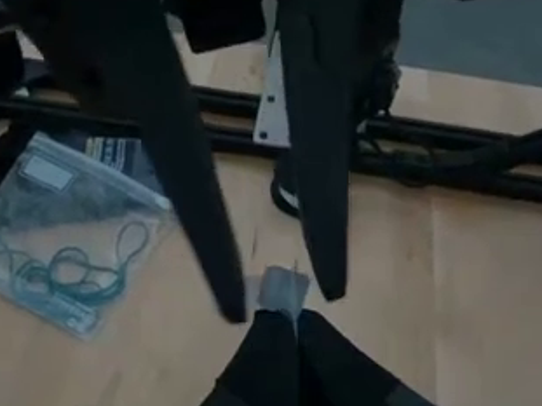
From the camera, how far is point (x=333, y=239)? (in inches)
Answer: Close to 4.3 inches.
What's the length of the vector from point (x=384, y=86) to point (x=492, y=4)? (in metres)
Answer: Somewhere around 1.917 metres.
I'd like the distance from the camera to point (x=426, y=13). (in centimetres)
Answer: Around 211.2 centimetres.
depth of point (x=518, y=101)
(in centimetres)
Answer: Maybe 69.3 centimetres.
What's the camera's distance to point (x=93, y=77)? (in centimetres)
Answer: Depth: 13.2 centimetres.
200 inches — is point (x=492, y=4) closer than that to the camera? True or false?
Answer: true
